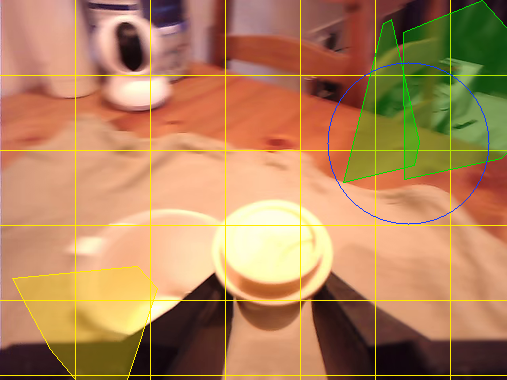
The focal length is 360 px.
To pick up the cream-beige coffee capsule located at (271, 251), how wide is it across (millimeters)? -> Close to 37 mm.
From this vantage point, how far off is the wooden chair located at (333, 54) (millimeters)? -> Roughly 647 mm from the viewpoint.
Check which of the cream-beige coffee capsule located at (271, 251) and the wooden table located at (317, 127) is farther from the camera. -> The wooden table is further.
